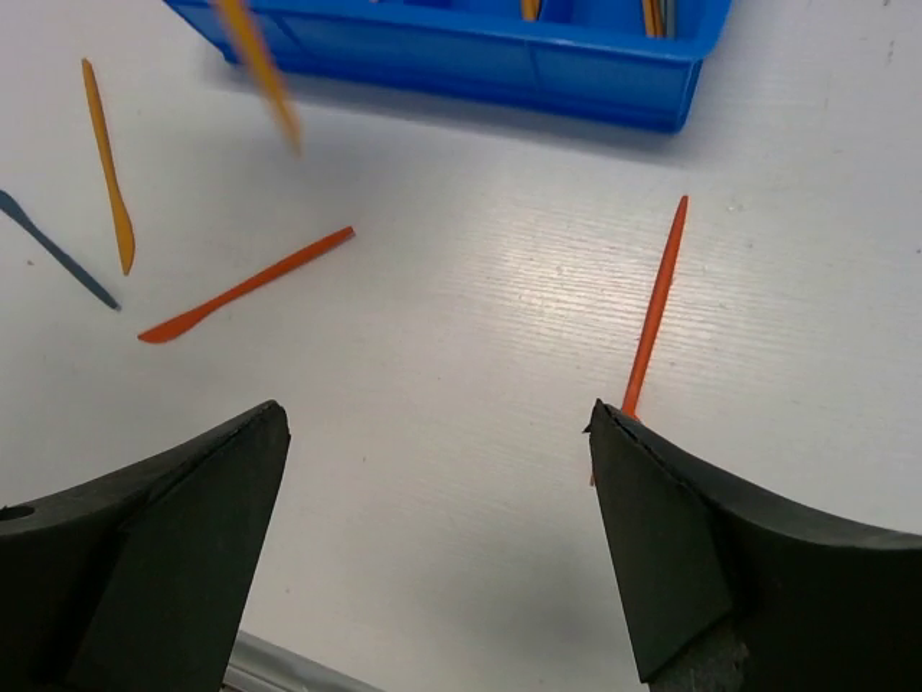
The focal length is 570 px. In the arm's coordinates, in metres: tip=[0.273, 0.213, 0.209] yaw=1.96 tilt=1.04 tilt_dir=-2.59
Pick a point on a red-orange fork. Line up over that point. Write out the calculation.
Red-orange fork: pixel (654, 303)
Spot straight below the gripper: (540, 424)
Offset right in the picture ≈ 0.067 m
Offset up in the picture ≈ 0.070 m
Picture right, in the arm's axes = (cos(yaw), sin(yaw)) = (cos(1.96), sin(1.96)) = (-0.379, 0.925)
Picture up, in the arm's axes = (-sin(yaw), cos(yaw)) = (-0.925, -0.379)
Move = offset right × picture right + offset up × picture up = 0.067 × (-0.379, 0.925) + 0.070 × (-0.925, -0.379) = (-0.090, 0.035) m
New position = tip + move = (0.273, 0.213) + (-0.090, 0.035) = (0.183, 0.248) m
Length of the move = √((-0.090)² + 0.035²) = 0.097 m
Lined up before the move (within 0.02 m)? 0.097 ≥ 0.02, so no
